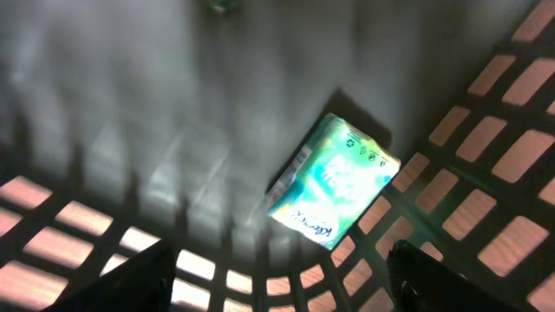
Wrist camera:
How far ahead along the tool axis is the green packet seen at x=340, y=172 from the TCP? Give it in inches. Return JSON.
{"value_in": 3}

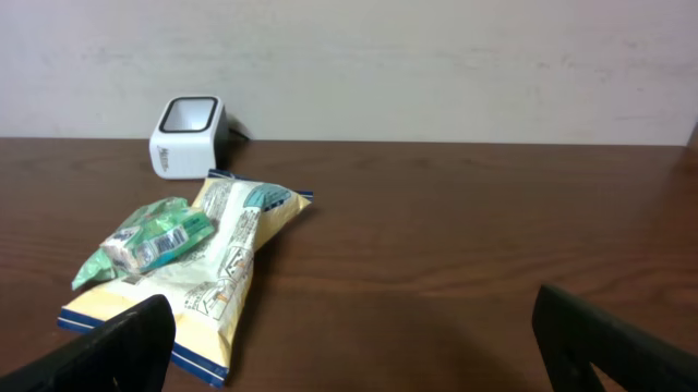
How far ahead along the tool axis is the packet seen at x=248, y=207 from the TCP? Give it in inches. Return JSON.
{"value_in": 9}

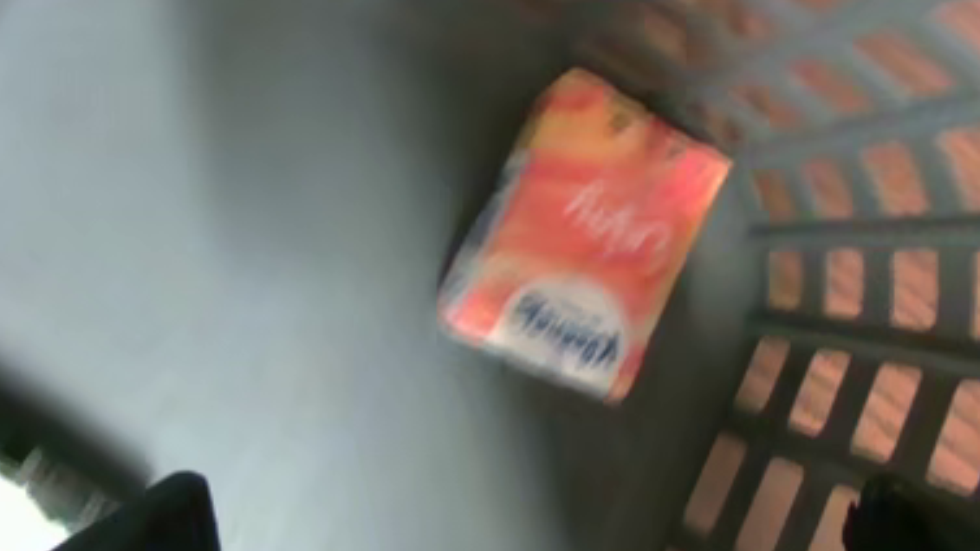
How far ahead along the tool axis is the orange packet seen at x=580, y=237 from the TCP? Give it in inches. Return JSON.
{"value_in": 5}

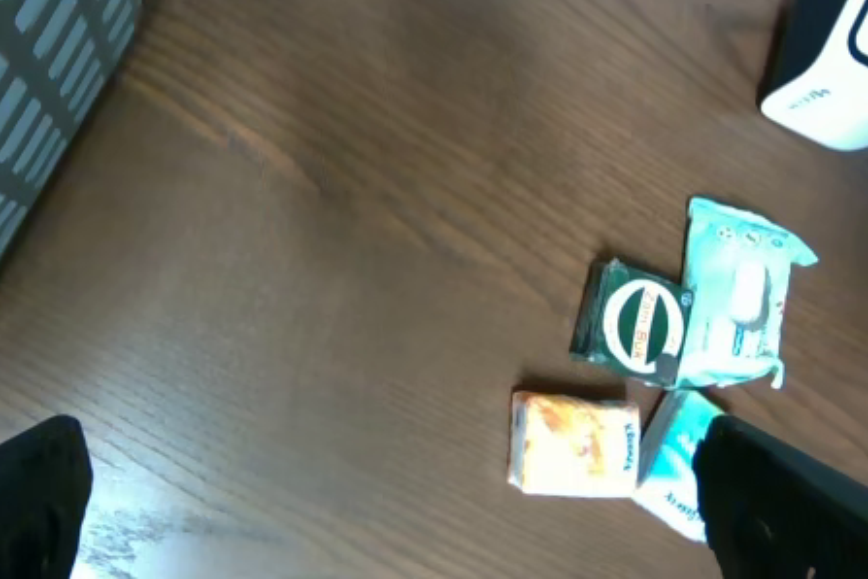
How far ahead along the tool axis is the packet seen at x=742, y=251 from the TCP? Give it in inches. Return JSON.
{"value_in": 11}

